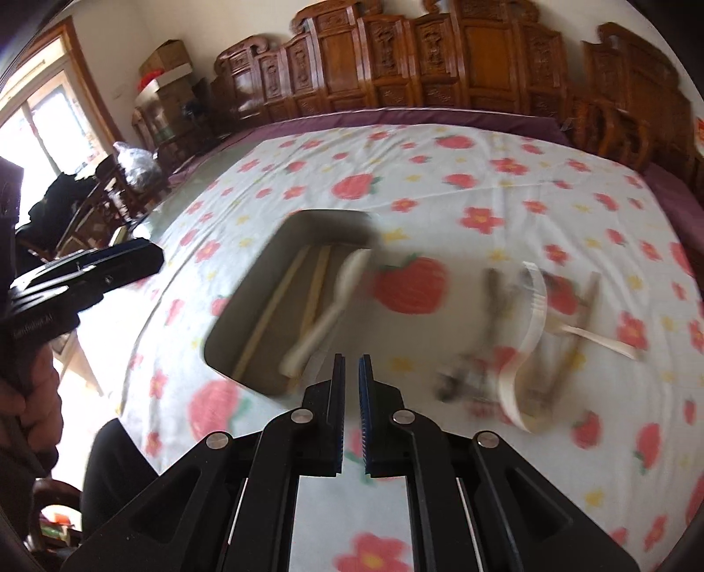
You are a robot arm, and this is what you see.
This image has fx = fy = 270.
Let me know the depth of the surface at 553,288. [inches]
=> It's about 9.1 in away.
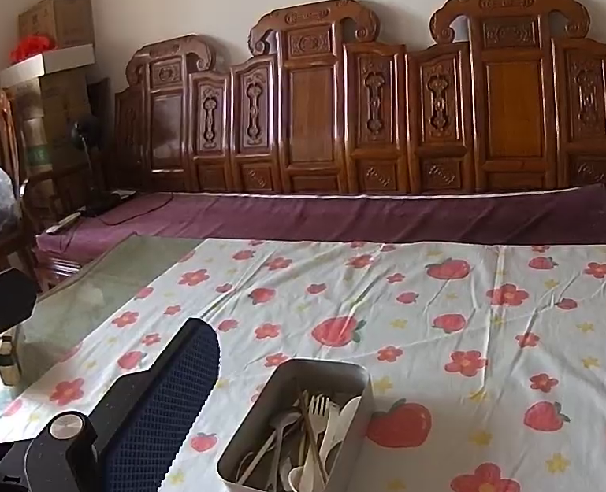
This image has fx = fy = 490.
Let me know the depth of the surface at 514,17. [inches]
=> It's about 50.9 in away.
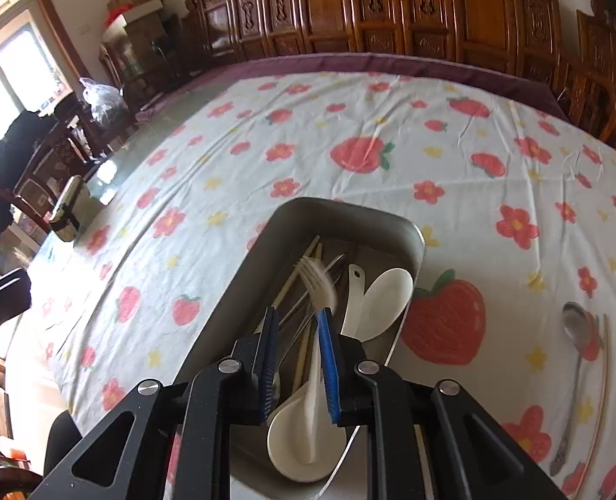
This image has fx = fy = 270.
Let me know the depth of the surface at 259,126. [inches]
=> It's about 16.6 in away.
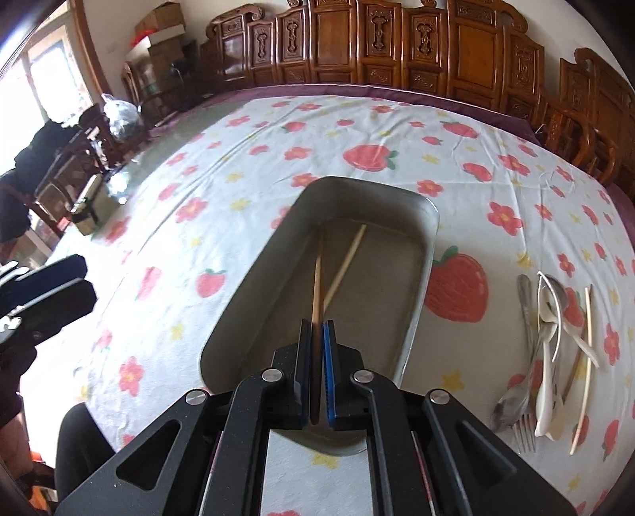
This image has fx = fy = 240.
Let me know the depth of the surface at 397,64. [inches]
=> It's about 31.5 in away.
